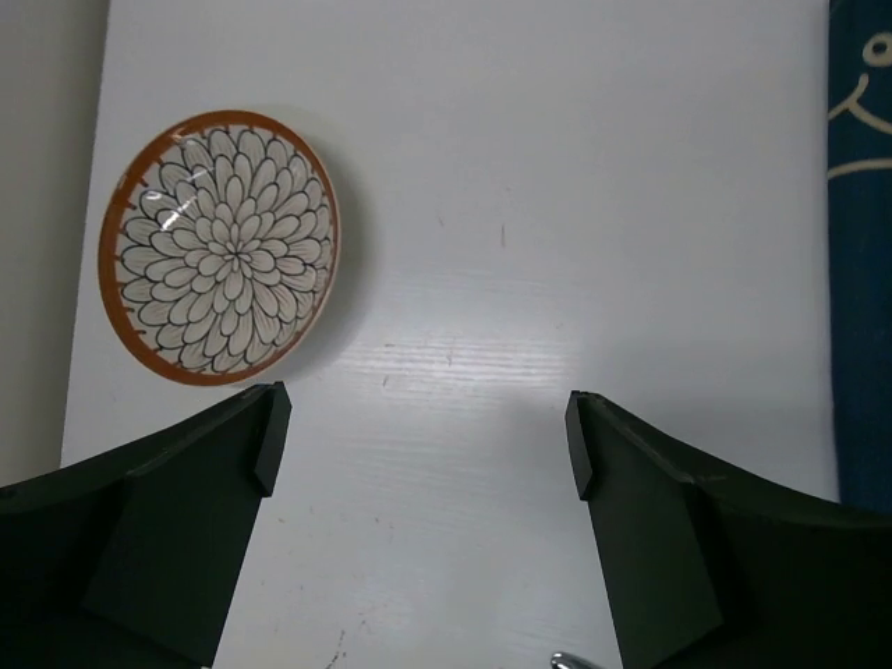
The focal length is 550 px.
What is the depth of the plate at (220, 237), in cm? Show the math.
Actual span ≈ 20.3 cm
Edge pixels: (219, 112), (219, 383)
Span in pixels = 383 − 112 = 271 px
Distance from the camera = focal length × actual span ÷ span in pixels = 550 × 20.3 ÷ 271 = 41.2 cm
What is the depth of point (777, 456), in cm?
32.8
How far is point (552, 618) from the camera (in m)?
0.357
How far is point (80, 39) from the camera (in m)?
0.486
